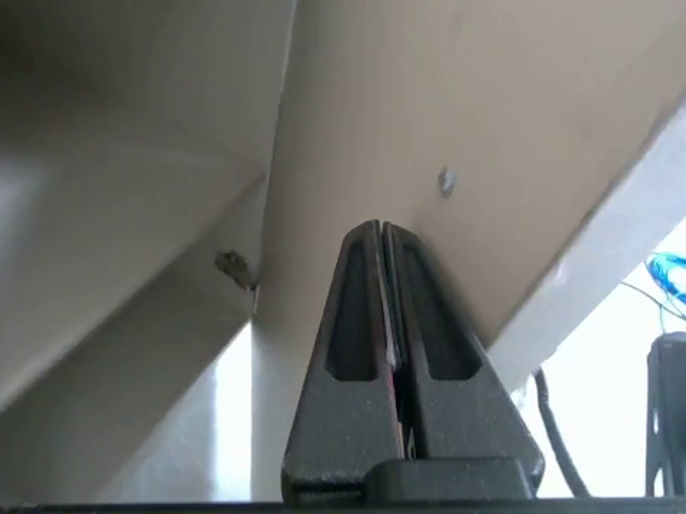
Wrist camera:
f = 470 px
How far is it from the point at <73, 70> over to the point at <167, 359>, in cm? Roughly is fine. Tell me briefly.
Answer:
Straight-line distance, the point at <73, 70> to the point at <167, 359>: 37 centimeters.
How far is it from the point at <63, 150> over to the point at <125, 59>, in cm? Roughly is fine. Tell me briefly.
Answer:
Straight-line distance, the point at <63, 150> to the point at <125, 59>: 13 centimeters.
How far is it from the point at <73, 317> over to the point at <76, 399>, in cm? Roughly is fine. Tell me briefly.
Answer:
Straight-line distance, the point at <73, 317> to the point at <76, 399>: 28 centimeters.
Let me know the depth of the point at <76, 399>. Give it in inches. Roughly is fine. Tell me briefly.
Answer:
From where the picture was taken, the point at <76, 399> is about 22 inches away.
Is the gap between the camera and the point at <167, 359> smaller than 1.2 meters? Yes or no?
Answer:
Yes.
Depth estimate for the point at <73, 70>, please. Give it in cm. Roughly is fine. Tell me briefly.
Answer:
The point at <73, 70> lies at roughly 53 centimeters from the camera.
